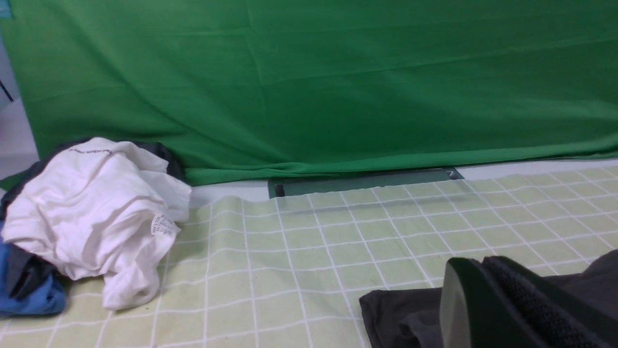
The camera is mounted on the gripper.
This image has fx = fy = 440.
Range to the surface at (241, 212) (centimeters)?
58.1 centimeters
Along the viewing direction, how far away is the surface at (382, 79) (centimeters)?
61.5 centimeters
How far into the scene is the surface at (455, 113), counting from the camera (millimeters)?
663 millimeters
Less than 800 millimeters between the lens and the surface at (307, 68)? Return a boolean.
true
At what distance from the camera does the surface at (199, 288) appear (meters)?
0.457 meters
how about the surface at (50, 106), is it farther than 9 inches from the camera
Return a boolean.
true
